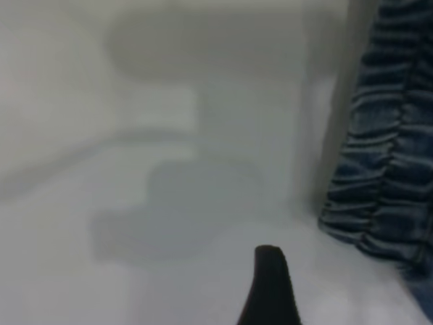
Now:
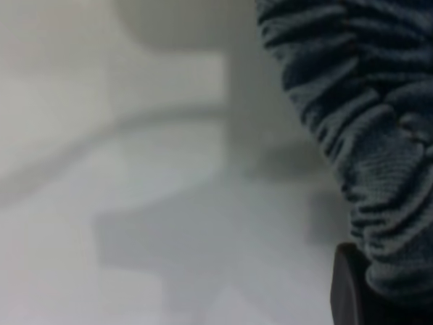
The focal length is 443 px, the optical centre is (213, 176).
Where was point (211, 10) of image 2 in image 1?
[315, 11]
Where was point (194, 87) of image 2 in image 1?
[287, 72]
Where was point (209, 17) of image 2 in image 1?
[312, 15]
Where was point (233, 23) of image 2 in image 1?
[331, 25]
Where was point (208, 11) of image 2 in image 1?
[313, 11]
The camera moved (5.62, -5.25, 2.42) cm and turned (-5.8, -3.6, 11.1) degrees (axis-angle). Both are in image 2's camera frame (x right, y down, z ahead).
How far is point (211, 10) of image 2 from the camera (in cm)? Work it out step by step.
In image 1: (315, 11)
Lens distortion: small
With the camera's turn undone = (315, 11) rotated by (5.8, 3.6, -11.1) degrees = (310, -66)
Disparity in x = 310 - 211 = 99 px
Pixels from centre = 310 - 213 = 97 px
Depth = (focal length * move right - pixels from centre * move ahead) / disparity = (443 * 5.62 - 97 * 2.42) / 99 = (2489.66 - 234.74) / 99 = 2254.92 / 99 = 22.8 cm
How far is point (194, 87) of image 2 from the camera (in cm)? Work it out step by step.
In image 1: (287, 72)
Lens distortion: small
With the camera's turn undone = (287, 72) rotated by (5.8, 3.6, -11.1) degrees = (292, 6)
Disparity in x = 292 - 194 = 98 px
Pixels from centre = 292 - 213 = 79 px
Depth = (focal length * move right - pixels from centre * move ahead) / disparity = (443 * 5.62 - 79 * 2.42) / 98 = (2489.66 - 191.18) / 98 = 2298.48 / 98 = 23.5 cm
